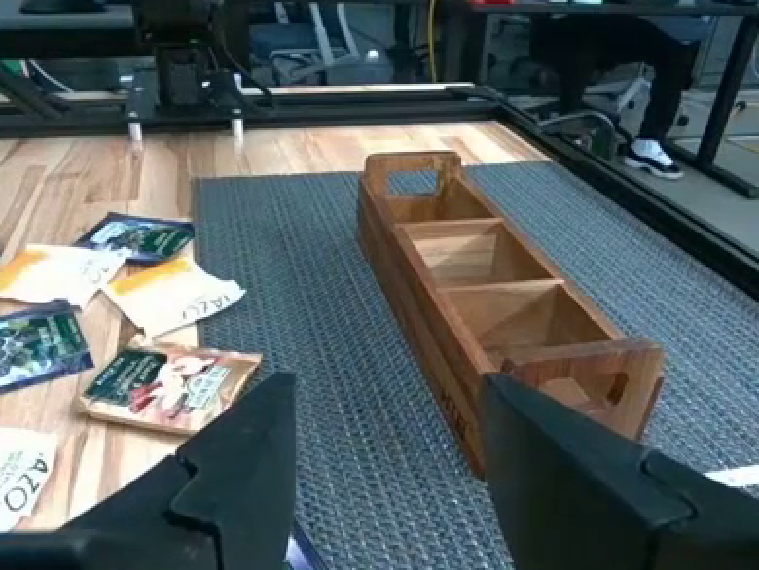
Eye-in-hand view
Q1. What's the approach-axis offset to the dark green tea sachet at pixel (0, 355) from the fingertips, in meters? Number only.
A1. 0.21

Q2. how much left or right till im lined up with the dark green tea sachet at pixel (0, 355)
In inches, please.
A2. left: 8

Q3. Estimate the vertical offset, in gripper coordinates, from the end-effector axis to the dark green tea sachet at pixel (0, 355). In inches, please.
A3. down: 4

